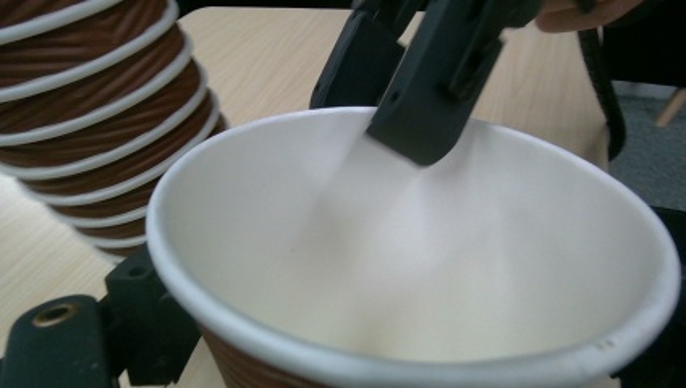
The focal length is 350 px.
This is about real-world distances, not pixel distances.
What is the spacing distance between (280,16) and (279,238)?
0.52 meters

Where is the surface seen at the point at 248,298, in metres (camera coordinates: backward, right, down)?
(-0.087, -0.023, 0.026)

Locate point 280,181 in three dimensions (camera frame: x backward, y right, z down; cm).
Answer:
(-9.3, -1.6, -0.3)

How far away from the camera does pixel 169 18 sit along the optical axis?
0.13m

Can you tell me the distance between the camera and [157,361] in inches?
2.65

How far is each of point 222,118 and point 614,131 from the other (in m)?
0.28

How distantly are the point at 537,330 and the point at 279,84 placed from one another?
0.36 m

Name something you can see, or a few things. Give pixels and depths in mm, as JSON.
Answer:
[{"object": "cup", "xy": [405, 243], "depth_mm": 107}]

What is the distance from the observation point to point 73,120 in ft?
0.36

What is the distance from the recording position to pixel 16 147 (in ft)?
0.38

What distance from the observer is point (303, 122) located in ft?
0.31

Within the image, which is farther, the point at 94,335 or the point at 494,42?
the point at 494,42

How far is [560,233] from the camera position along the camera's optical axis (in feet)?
0.26

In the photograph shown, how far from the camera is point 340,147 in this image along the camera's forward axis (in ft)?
0.33

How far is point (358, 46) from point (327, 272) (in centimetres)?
7.8

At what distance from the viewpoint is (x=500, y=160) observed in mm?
93

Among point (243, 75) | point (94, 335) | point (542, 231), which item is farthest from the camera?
point (243, 75)

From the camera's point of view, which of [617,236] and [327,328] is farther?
[327,328]
